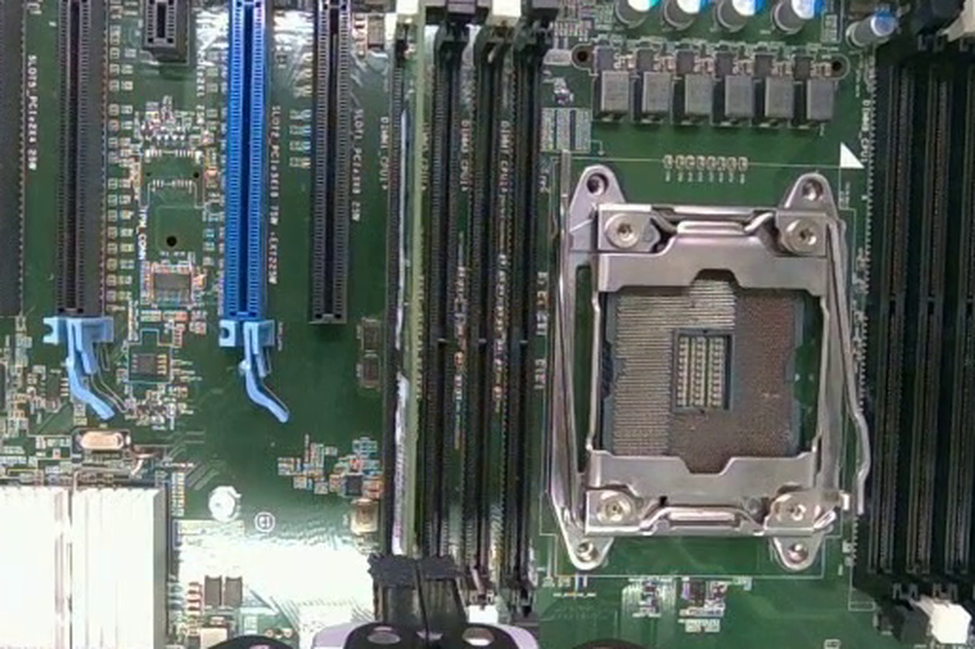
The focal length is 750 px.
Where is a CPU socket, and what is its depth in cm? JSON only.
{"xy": [709, 415], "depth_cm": 19.0}
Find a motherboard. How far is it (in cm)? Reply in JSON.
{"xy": [258, 243], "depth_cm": 18.3}
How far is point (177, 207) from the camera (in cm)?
18.7
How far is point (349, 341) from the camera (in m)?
0.19
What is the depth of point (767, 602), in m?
0.20
